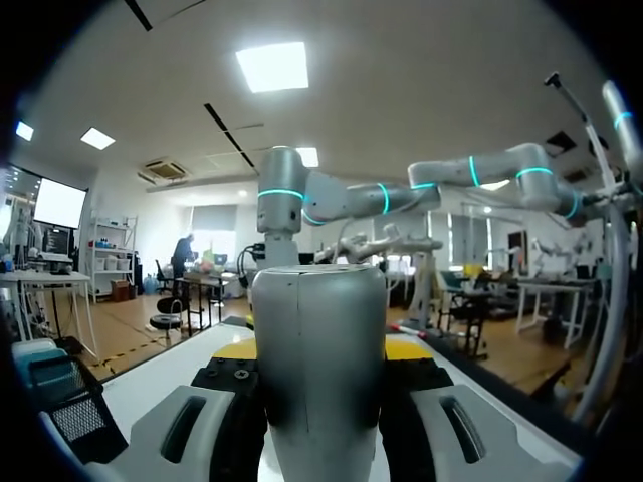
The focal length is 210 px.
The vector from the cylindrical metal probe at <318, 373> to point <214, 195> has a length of 527 cm.
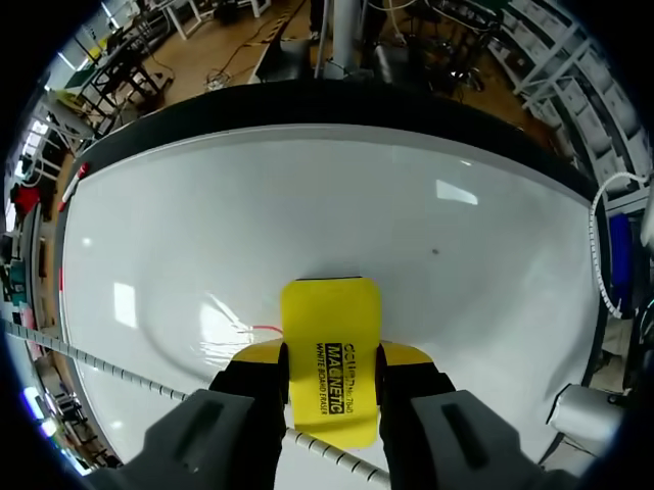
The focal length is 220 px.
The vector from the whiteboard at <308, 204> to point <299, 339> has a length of 8 cm.
